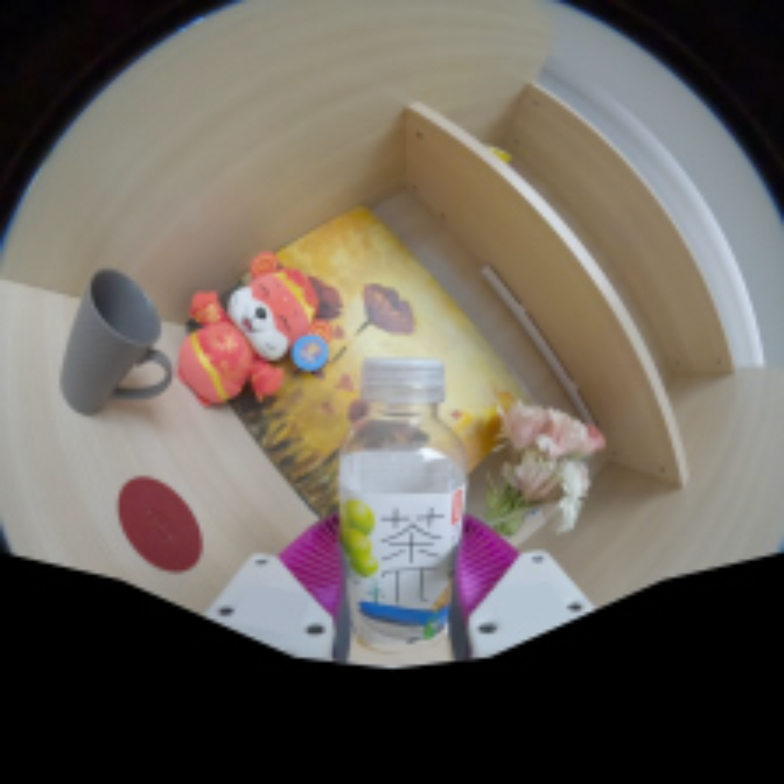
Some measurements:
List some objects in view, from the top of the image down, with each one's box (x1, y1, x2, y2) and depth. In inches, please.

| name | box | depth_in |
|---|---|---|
| wooden shelf divider | [406, 105, 690, 486] | 14.8 |
| yellow floral painting | [231, 206, 525, 518] | 19.4 |
| red tiger figurine | [178, 252, 329, 406] | 14.3 |
| pink and white flowers | [486, 402, 606, 536] | 13.9 |
| dark red round coaster | [119, 476, 203, 570] | 7.0 |

